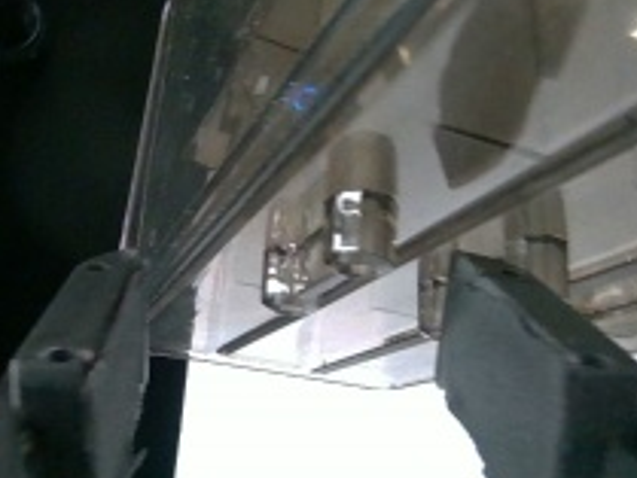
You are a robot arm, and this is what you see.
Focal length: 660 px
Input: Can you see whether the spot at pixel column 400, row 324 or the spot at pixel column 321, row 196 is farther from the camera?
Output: the spot at pixel column 400, row 324
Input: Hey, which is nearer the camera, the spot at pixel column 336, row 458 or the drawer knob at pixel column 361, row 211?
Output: the drawer knob at pixel column 361, row 211
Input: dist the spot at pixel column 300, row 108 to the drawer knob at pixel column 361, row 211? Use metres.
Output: 0.017 m
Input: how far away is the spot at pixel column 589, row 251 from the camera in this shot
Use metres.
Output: 0.098 m
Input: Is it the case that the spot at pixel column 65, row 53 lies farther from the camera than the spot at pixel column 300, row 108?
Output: yep
